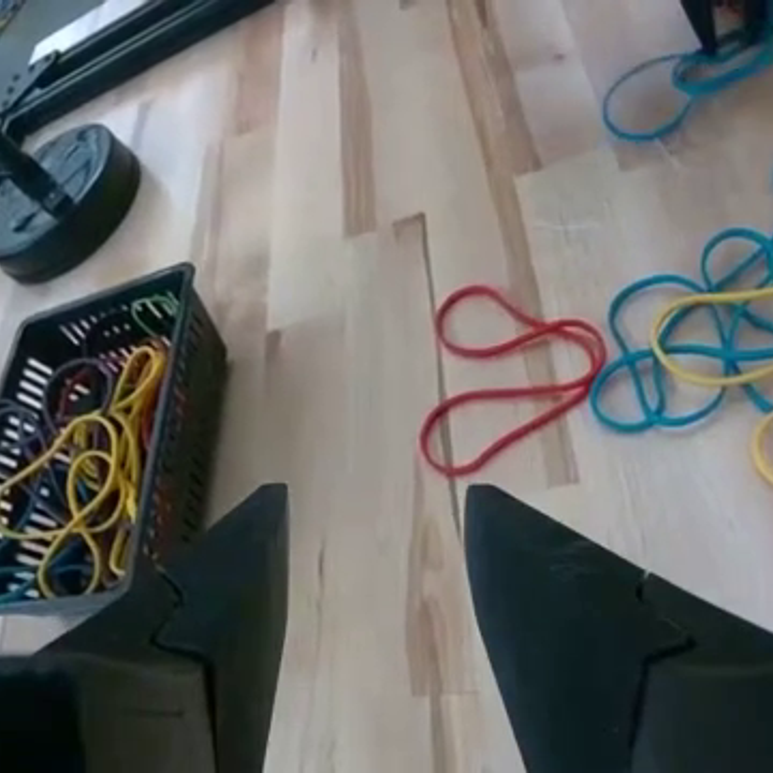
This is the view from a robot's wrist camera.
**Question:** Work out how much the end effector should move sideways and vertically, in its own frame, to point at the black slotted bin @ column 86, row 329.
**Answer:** The in-plane displacement from the gripper axis to the black slotted bin @ column 86, row 329 amounts to 12.7 centimeters left and 3.5 centimeters down.

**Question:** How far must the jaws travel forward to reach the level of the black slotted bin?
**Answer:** I'd say 24.5 centimeters.

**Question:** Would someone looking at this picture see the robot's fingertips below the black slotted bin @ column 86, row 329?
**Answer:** Yes.

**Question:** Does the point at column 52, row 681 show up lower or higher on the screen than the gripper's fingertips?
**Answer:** In the 2D image, the point at column 52, row 681 appears lower than the gripper's fingertips.

